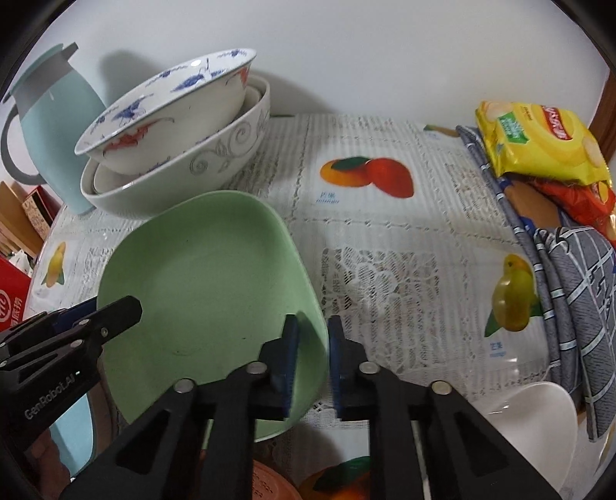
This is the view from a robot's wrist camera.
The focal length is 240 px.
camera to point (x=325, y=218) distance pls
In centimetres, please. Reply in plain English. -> Along the camera's viewing axis, point (x=325, y=218) is 17 cm out.
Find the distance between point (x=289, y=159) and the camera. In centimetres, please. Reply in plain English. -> From where the picture was taken, point (x=289, y=159) is about 21 cm away.
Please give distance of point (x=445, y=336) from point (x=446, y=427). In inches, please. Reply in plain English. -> Point (x=446, y=427) lies at a distance from point (x=445, y=336) of about 4 in.
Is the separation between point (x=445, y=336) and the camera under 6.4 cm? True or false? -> False
